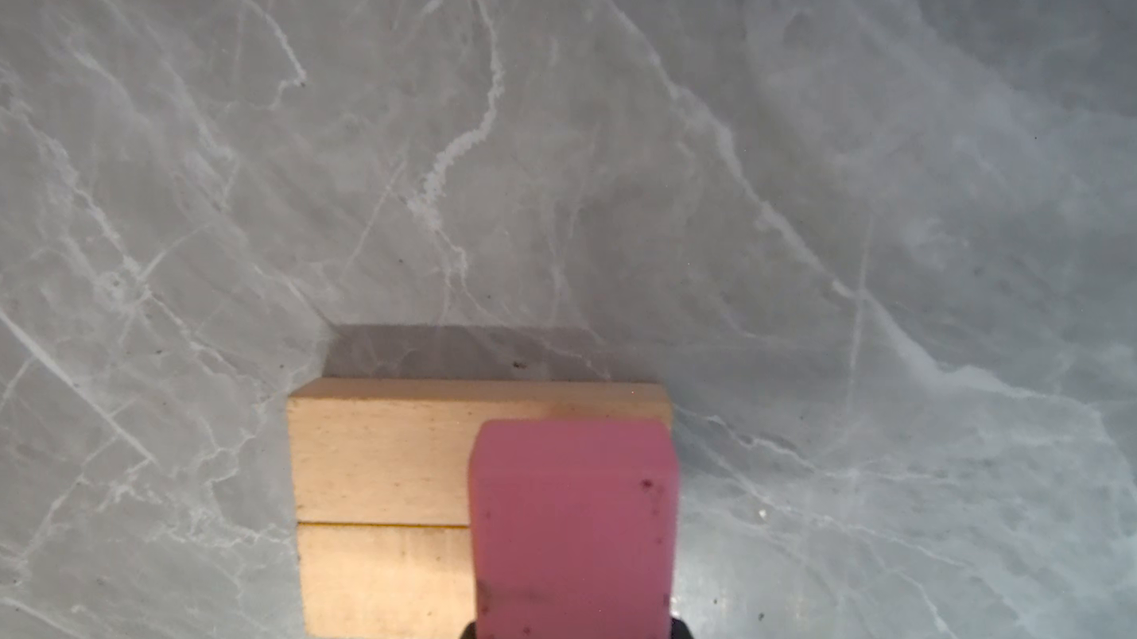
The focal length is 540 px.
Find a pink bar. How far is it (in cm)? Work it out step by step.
Pixel: (574, 485)
Opposite edges: (478, 615), (669, 615)
Span in pixels = 669 − 478 = 191 px
Real span ≈ 2.8 cm
Distance = focal length × real span / span in pixels = 540 × 2.8 / 191 = 7.9 cm
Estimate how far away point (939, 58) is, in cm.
10.4
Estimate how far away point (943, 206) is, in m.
0.109
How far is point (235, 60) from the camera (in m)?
0.106
